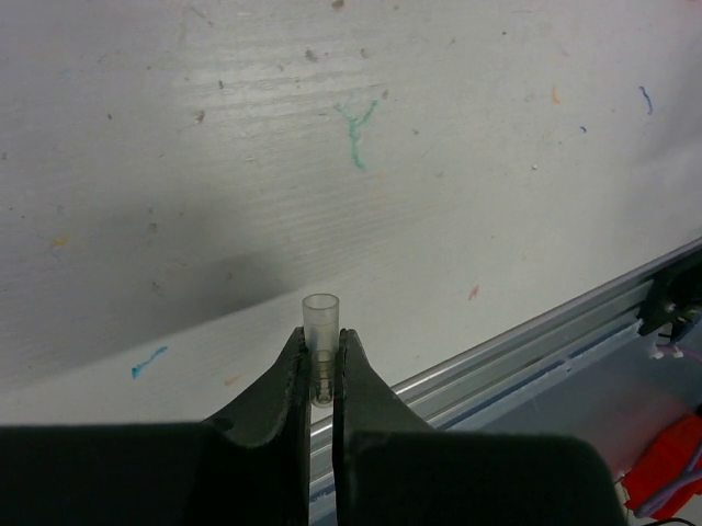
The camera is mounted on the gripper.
1. Give me the range from the camera to the spot at pixel x=644, y=136.
Approximately 0.232 meters.
2. Along the viewing direction, how far away is the spot at pixel x=124, y=29?
Approximately 0.100 meters.
3. What is the distance between the spot at pixel x=214, y=49 and the spot at pixel x=644, y=136, measured point to point?
Approximately 0.230 meters.
4. The spot at pixel x=669, y=477 nearer to the lens than the spot at pixel x=140, y=334?
No.
